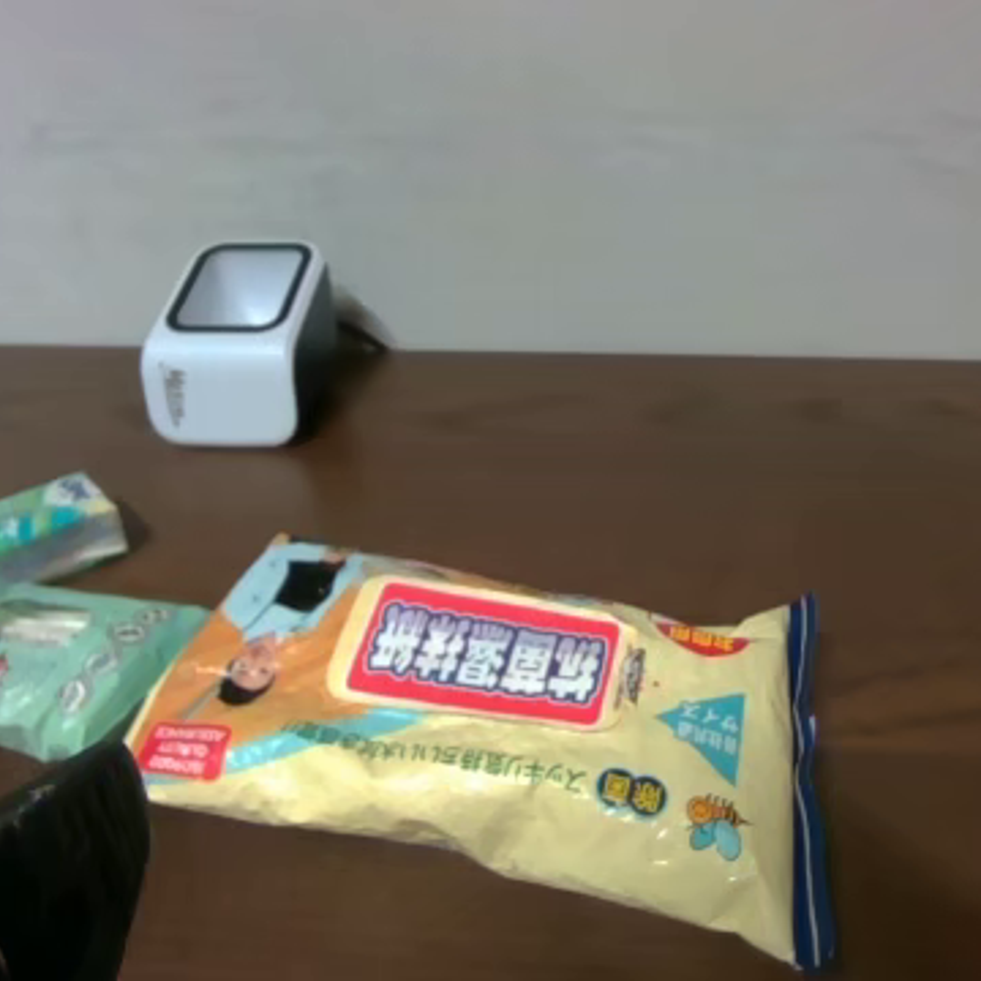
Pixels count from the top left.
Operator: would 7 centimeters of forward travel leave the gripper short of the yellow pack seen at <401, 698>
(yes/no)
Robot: yes
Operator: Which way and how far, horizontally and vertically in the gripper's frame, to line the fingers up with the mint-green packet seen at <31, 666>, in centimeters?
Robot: 18.9 centimeters left; 11.2 centimeters down
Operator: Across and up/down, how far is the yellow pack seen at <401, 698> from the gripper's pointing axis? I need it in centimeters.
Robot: 5.3 centimeters left; 10.0 centimeters down
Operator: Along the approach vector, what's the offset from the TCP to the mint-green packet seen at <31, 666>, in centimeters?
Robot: 17.8 centimeters
